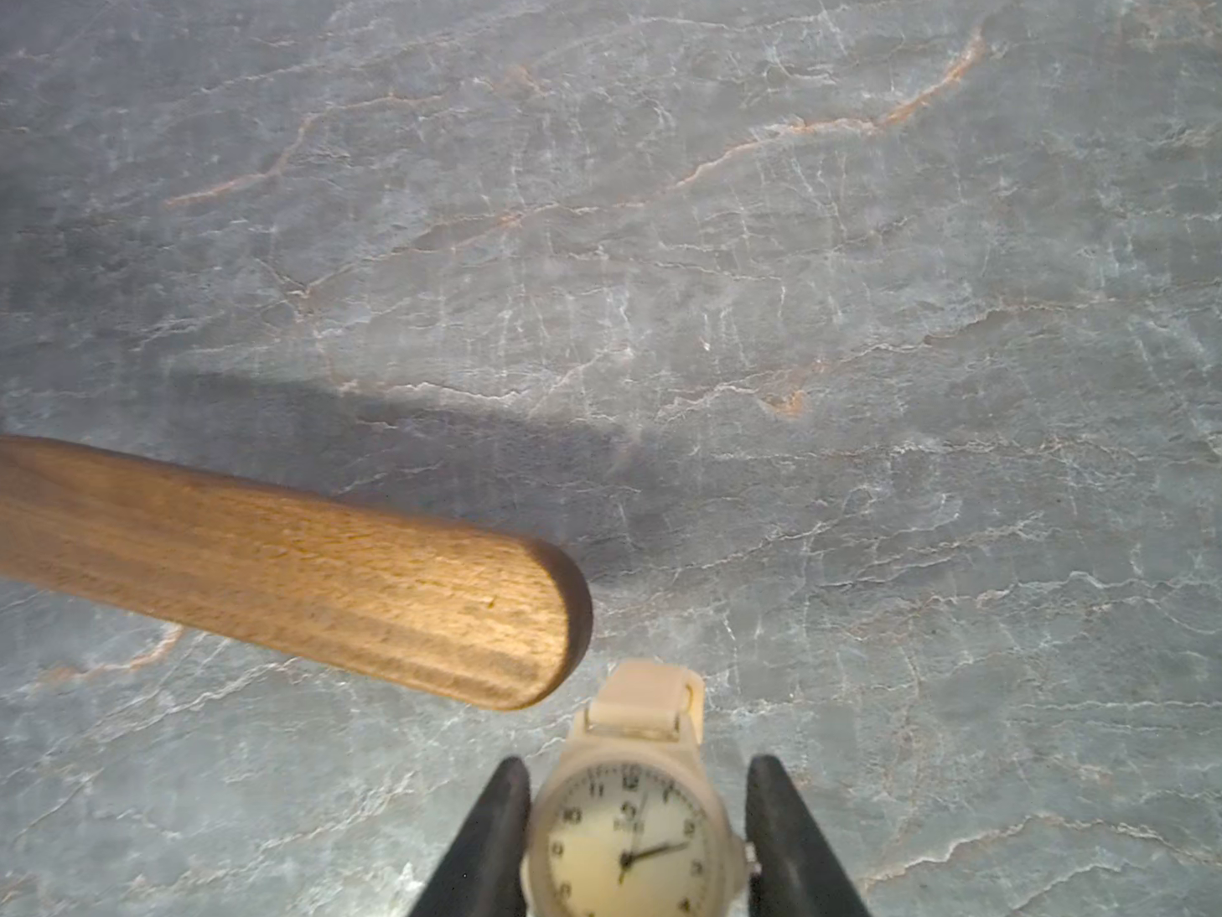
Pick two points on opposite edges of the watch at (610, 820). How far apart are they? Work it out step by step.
Physical size: about 2.8 cm
Edge pixels: (535, 807), (743, 845)
Size in pixels = sqrt((743 - 535)^2 + (845 - 807)^2) = 211 px
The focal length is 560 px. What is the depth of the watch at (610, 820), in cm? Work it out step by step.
Depth = focal length * physical size / size in pixels = 560 * 2.8 / 211 = 7.4 cm
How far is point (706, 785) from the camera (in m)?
0.076
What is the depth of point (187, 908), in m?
0.238
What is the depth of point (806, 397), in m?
0.258
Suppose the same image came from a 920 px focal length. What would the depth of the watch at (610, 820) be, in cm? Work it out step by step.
Depth = focal length * physical size / size in pixels = 920 * 2.8 / 211 = 12.2 cm
